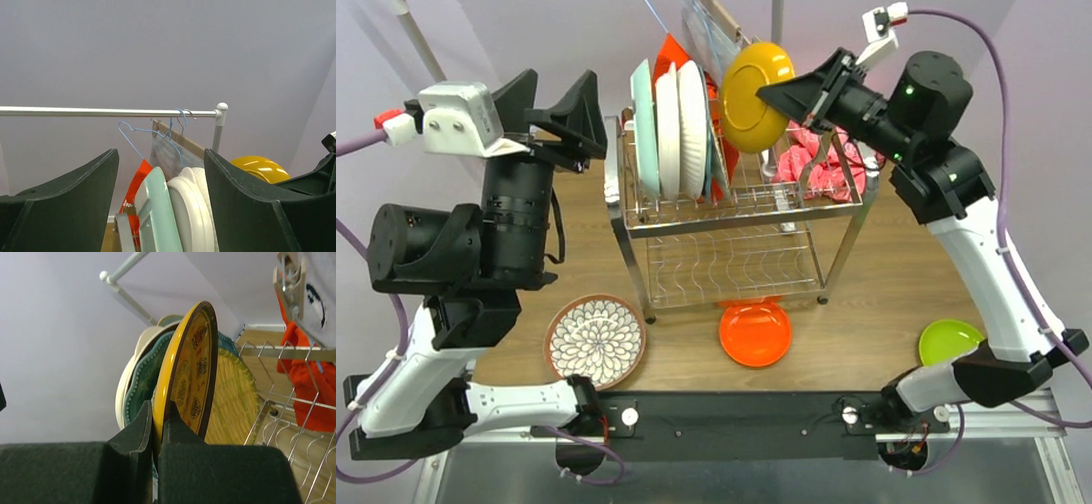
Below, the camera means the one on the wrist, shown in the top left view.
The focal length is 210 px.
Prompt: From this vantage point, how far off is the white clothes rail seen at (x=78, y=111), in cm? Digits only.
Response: 43.4

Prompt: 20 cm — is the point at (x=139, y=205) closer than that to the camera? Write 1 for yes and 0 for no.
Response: 0

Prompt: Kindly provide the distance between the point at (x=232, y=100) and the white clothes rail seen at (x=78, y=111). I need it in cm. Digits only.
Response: 57.5

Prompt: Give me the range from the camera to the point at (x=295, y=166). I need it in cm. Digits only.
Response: 97.8

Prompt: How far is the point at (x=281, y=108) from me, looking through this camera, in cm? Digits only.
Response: 86.3

